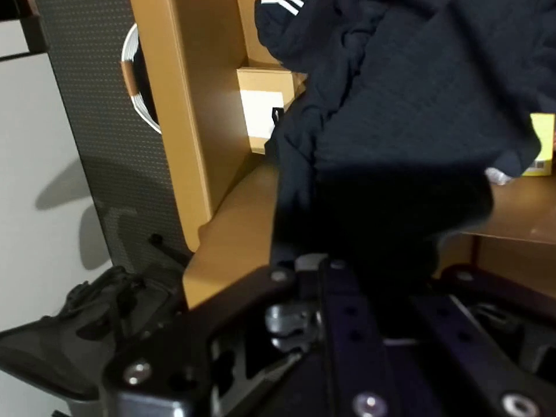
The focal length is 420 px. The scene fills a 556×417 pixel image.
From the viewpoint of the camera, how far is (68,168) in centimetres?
211.9

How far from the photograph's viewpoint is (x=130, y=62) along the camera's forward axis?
54.00 inches

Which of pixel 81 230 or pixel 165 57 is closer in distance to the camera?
pixel 165 57

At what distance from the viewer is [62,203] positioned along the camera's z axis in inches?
83.24

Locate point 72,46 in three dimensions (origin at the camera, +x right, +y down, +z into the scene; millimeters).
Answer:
(-908, -714, 1853)

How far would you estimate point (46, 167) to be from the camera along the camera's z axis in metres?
2.008

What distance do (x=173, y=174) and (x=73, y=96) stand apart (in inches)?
50.69

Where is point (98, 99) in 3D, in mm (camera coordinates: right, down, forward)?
(-827, -502, 1934)

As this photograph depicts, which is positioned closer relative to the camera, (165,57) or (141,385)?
(141,385)

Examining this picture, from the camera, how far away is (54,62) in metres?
1.940

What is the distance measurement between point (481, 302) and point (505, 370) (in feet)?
0.130

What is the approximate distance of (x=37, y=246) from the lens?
2.008 metres

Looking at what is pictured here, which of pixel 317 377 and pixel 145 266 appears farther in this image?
pixel 145 266

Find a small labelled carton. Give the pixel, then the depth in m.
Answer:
(265, 104), 1.065 m

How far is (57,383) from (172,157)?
81.5 cm

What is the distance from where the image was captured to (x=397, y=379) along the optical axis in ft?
0.272

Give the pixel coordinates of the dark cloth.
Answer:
(416, 110)

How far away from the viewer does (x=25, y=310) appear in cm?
198.6

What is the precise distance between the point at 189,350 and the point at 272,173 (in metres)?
1.032
